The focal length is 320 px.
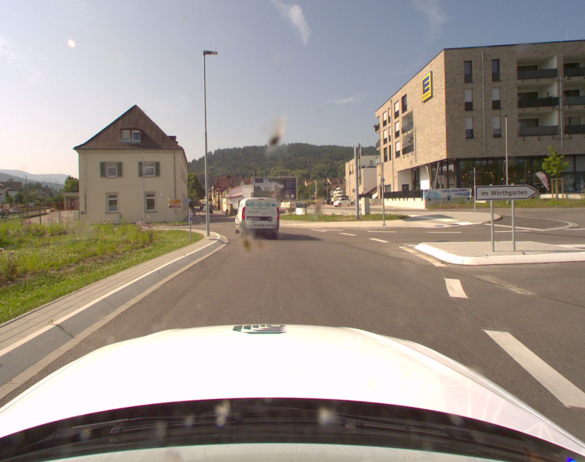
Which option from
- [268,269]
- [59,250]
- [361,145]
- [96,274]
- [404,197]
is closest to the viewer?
[96,274]

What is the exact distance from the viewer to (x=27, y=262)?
6873mm

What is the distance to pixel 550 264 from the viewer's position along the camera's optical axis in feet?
28.4

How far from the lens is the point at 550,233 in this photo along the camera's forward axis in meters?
15.3

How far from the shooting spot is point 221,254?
9.43 m

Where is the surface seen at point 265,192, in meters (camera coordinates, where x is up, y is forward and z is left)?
(5.42, 44.53, 4.11)

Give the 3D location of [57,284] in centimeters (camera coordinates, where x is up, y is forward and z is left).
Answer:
(-104, 590, 464)

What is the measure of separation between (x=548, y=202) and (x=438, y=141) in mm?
12833

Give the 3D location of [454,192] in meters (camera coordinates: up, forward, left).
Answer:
(4.19, 35.91, -16.72)

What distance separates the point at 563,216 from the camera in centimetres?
2136

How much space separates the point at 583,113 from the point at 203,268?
50.0m

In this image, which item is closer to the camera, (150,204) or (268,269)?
(268,269)

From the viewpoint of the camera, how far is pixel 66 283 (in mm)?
5912

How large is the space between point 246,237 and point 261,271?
7.67 meters

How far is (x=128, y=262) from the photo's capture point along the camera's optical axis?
25.3ft

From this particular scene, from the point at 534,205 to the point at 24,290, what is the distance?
35.0 meters

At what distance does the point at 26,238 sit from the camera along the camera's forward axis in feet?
42.3

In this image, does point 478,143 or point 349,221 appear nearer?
point 349,221

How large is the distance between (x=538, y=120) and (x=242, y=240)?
141 feet

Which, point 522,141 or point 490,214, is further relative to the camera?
point 522,141

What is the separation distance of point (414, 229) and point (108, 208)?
32.0 metres

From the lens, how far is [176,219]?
36.5 metres

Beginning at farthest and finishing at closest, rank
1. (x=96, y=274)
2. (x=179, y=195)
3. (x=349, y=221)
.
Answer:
1. (x=179, y=195)
2. (x=349, y=221)
3. (x=96, y=274)
